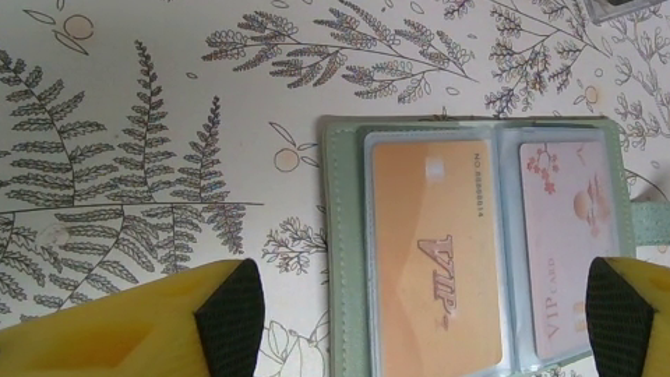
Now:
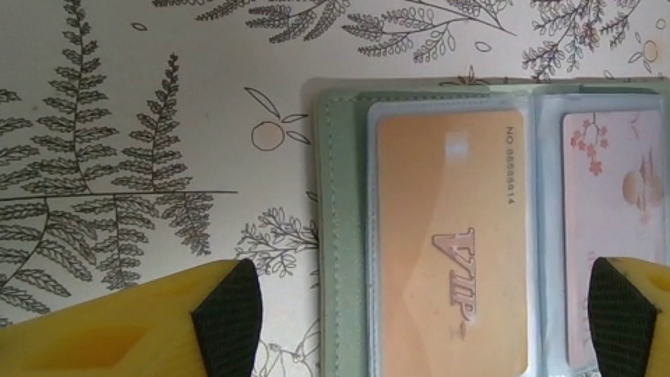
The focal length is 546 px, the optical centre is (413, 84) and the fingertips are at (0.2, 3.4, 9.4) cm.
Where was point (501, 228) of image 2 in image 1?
[474, 236]
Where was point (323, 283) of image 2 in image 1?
[331, 280]
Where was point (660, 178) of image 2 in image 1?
[606, 198]
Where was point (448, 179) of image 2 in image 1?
[429, 195]
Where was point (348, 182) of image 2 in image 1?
[350, 196]
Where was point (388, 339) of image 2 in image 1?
[385, 327]
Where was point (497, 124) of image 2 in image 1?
[466, 151]
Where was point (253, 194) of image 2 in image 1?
[275, 206]
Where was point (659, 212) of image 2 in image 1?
[607, 227]
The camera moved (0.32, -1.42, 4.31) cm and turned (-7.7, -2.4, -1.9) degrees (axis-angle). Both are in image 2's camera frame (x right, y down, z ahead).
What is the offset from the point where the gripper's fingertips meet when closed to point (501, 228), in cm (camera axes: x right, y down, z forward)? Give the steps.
Match in image 1: (474, 236)
Lens distortion: small
With the camera's turn undone = (474, 236) rotated by (7.7, 2.4, 1.9) degrees = (492, 162)
Disparity in y = 162 - 228 = -66 px
Pixels from centre = 162 - 84 = 78 px
Depth = (focal length × move down - pixels from centre × move ahead) / disparity = (546 × (-1.42) - 78 × 4.31) / (-66) = (-775.32 - 336.18) / (-66) = -1111.5 / (-66) = 16.8 cm
Right of the camera = (x - centre x) × depth / focal length = (501 - 413) × 16.8 / 546 = 2.7 cm
Down from the camera = (y - centre y) × depth / focal length = (228 - 84) × 16.8 / 546 = 4.4 cm
Offset = (right, down, depth) - fingertips = (2.7, 4.4, 16.8) - (0.2, 3.4, 9.4) = (2.5, 1.0, 7.4) cm
Would the fingertips close on that exact spot? no
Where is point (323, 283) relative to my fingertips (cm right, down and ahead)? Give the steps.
Match in image 1: (331, 280)
Lens distortion: small
With the camera's turn undone = (331, 280) rotated by (7.7, 2.4, 1.9) degrees = (352, 197)
Disparity in y = 197 - 283 = -86 px
Pixels from centre = 197 - 84 = 113 px
Depth = (focal length × move down - pixels from centre × move ahead) / disparity = (546 × (-1.42) - 113 × 4.31) / (-86) = (-775.32 - 487.03) / (-86) = -1262.35 / (-86) = 14.7 cm
Right of the camera = (x - centre x) × depth / focal length = (323 - 413) × 14.7 / 546 = -2.4 cm
Down from the camera = (y - centre y) × depth / focal length = (283 - 84) × 14.7 / 546 = 5.4 cm
Offset = (right, down, depth) - fingertips = (-2.4, 5.4, 14.7) - (0.2, 3.4, 9.4) = (-2.6, 2.0, 5.3) cm
Would the fingertips close on that exact spot? no
